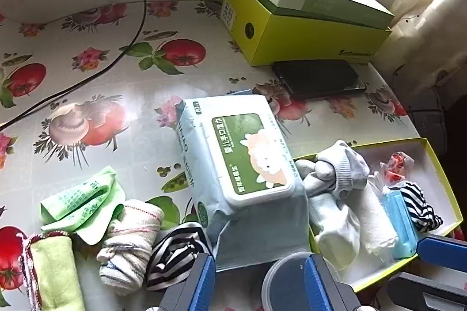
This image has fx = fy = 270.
For the slowest grab of the black phone, should the gripper parked at the left or right edge of the picture be used?
left
Comparing closeness to the camera, which of these claims is a mistake: the wipes pack is nearer or the black phone is nearer?
the black phone is nearer
